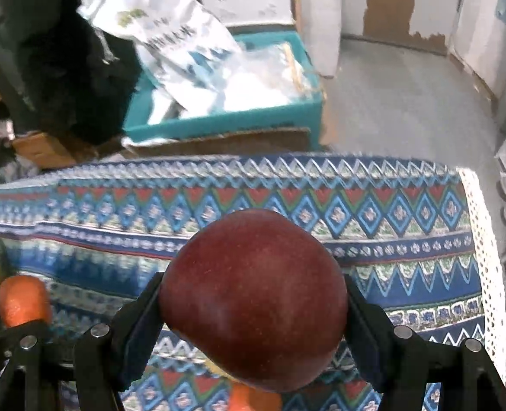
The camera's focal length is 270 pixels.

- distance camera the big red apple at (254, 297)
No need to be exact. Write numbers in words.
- Three inches
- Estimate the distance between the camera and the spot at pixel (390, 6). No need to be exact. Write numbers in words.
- Thirty-nine inches
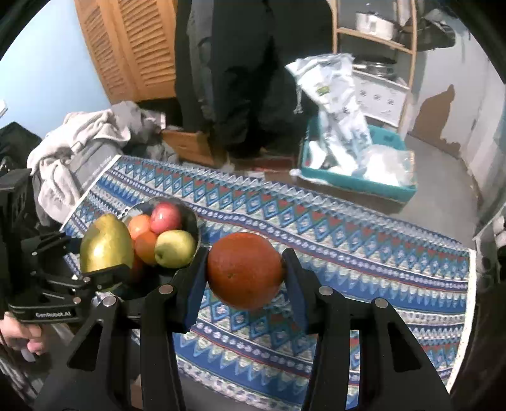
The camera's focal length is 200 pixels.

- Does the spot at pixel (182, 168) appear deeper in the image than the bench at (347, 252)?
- Yes
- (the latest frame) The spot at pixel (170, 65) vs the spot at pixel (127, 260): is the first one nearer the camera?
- No
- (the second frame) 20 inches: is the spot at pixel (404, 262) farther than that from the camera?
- No
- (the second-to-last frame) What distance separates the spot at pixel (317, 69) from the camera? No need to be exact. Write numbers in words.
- Thirty-nine inches
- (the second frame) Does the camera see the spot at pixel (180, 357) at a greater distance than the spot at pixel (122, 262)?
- Yes
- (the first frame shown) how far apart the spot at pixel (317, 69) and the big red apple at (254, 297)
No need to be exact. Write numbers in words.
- Forty-four inches
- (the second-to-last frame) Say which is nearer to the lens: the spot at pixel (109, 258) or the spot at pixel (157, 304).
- The spot at pixel (157, 304)
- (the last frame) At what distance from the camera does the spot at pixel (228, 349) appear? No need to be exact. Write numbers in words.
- Nine inches
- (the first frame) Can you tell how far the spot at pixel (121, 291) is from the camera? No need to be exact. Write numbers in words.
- Eleven inches
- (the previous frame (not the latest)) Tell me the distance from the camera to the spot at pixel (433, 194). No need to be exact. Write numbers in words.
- Ten inches
